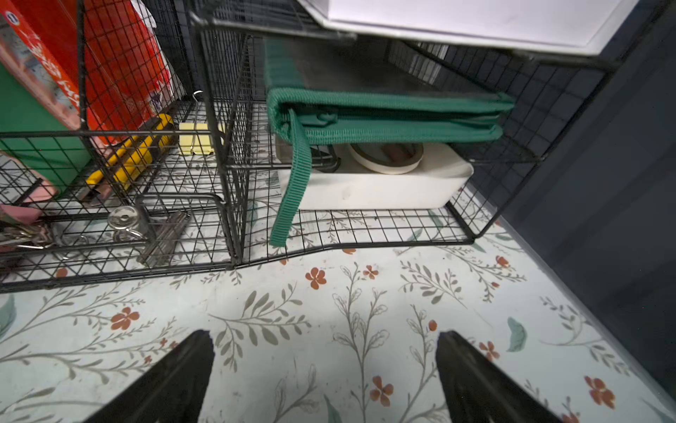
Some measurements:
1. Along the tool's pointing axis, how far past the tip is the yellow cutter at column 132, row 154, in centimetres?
about 16.9 centimetres
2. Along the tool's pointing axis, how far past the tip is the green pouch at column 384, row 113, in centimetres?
about 10.6 centimetres
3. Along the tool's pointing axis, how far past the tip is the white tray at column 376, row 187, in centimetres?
about 13.2 centimetres
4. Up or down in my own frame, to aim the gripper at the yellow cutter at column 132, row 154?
up
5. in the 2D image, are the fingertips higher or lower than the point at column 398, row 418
higher
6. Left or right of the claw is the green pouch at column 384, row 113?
right
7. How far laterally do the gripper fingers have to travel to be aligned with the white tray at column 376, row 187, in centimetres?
right 4.0 centimetres
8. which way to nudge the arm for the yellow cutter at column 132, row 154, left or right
left
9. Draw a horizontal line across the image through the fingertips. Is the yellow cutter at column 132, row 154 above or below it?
above
